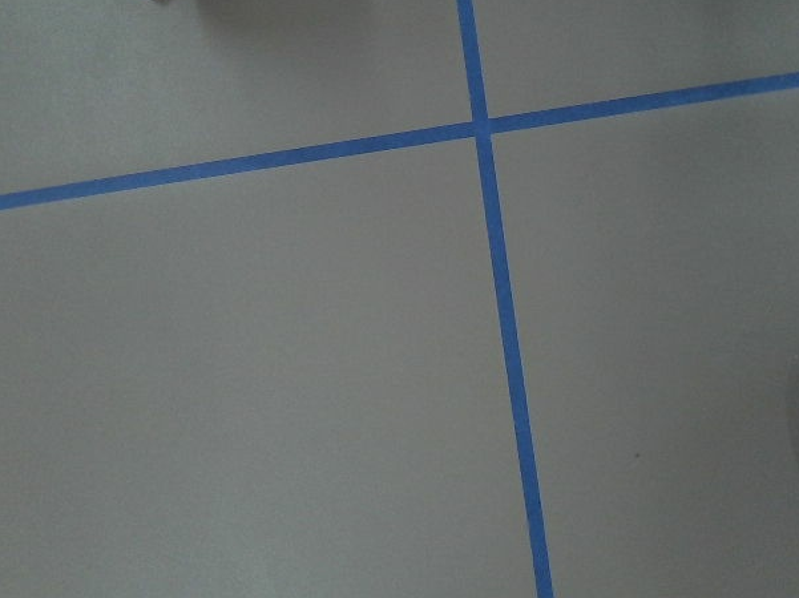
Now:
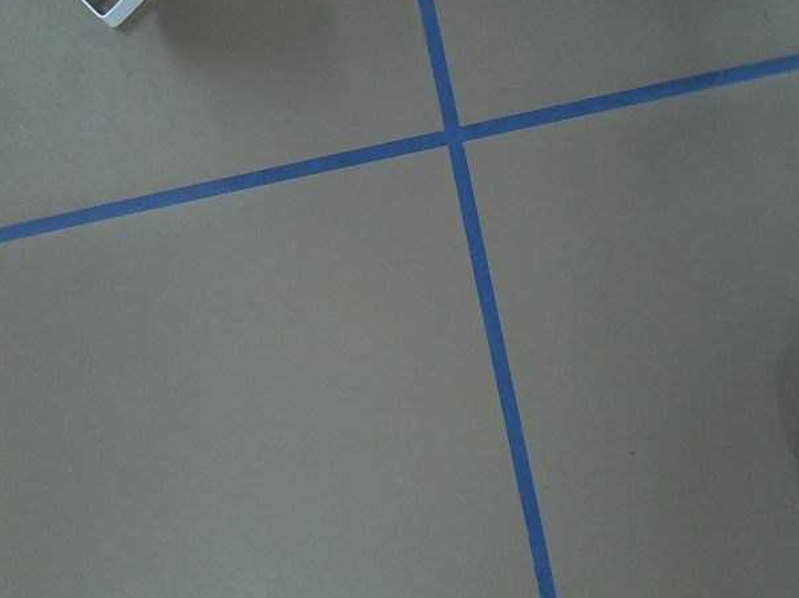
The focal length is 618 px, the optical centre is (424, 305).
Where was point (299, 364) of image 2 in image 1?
[313, 345]
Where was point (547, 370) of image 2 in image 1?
[558, 366]
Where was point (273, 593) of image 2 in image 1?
[272, 569]
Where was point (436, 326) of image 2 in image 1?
[451, 316]
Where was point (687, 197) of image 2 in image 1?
[711, 203]
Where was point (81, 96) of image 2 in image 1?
[114, 65]
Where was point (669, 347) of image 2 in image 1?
[682, 352]
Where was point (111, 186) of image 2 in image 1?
[137, 157]
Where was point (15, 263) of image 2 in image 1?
[38, 227]
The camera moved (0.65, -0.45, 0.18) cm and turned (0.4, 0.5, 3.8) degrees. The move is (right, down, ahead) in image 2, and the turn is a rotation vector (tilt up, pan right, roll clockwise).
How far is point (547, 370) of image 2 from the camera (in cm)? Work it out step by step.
In image 1: (558, 366)
Lens distortion: small
Corrected for the turn = (558, 366) rotated by (-0.4, -0.5, -3.8) degrees = (556, 361)
Shift in x = 556 - 547 = 9 px, too small to triangulate
Depth ≈ 38.7 cm
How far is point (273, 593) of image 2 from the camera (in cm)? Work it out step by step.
In image 1: (272, 569)
Lens distortion: small
Corrected for the turn = (272, 569) rotated by (-0.4, -0.5, -3.8) degrees = (284, 584)
Shift in x = 284 - 273 = 11 px
Pixels from centre = 284 - 424 = -140 px
Depth = (focal length * move right - pixels from centre * move ahead) / shift = (618 * 0.65 - (-140) * 0.18) / 11 = (401.7 - (-25.2)) / 11 = 426.9 / 11 = 38.8 cm
